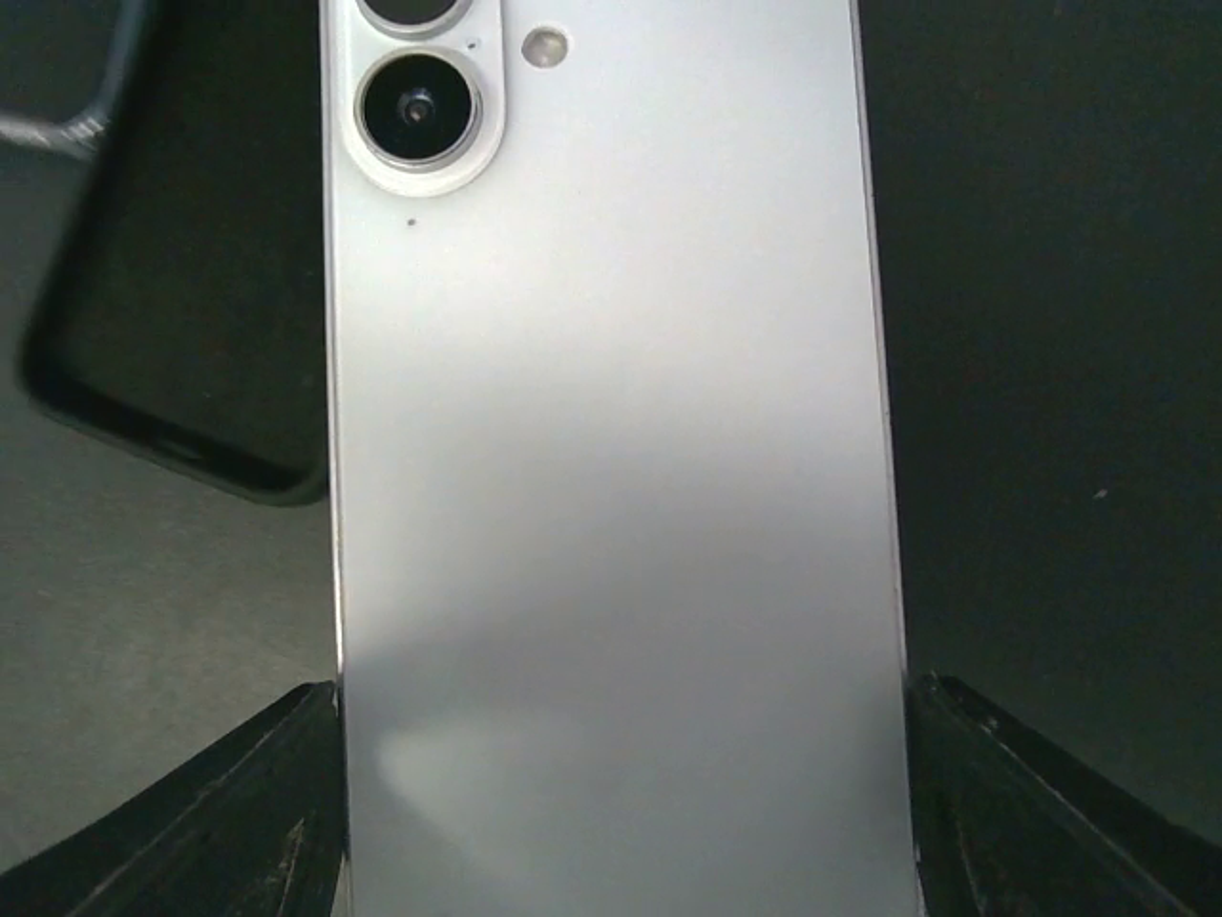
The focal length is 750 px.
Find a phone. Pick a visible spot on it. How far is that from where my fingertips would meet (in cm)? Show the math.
Where the fingertips would meet: pixel (624, 721), depth ≈ 9.6 cm
Phone: pixel (621, 644), depth ≈ 8.9 cm
Ahead = object depth - fingertip depth = 8.9 - 9.6 = -0.7 cm
Right of the fingertips ≈ -0.1 cm
Down from the fingertips ≈ -1.2 cm
Total distance = sqrt(ahead^2 + right^2 + down^2) = sqrt((-0.7)^2 + (-0.1)^2 + (-1.2)^2) = 1.4 cm
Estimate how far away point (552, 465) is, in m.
0.09
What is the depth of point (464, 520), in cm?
8.9
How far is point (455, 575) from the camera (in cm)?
8.9
